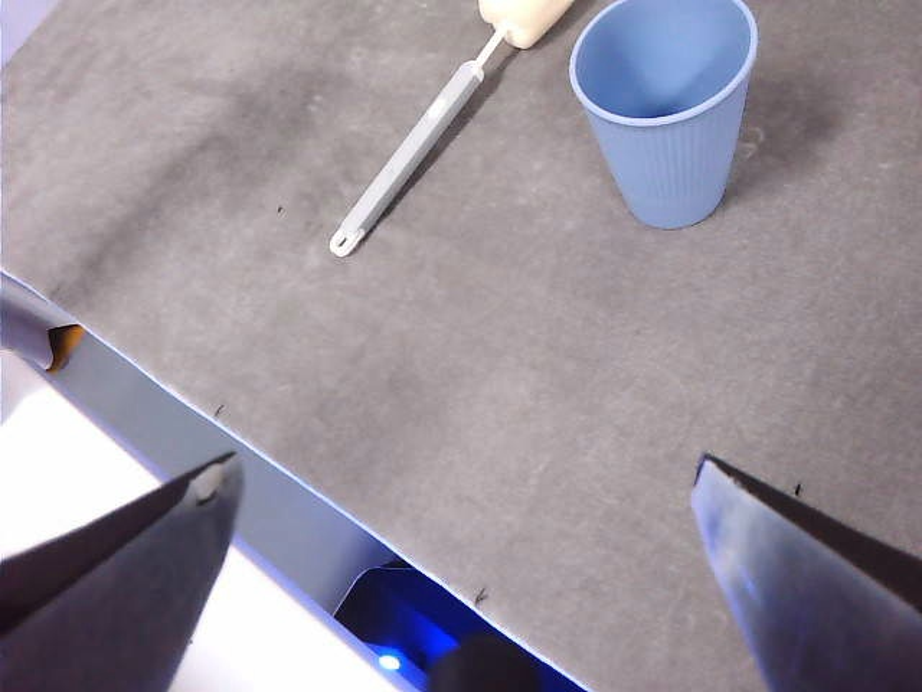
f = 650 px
- axial distance tip to the cup at column 660, row 68: 0.237 m
- lateral correction for the cup at column 660, row 68: Right
- fingers-to-cup at column 660, row 68 vertical offset, gripper frame: 0.083 m up
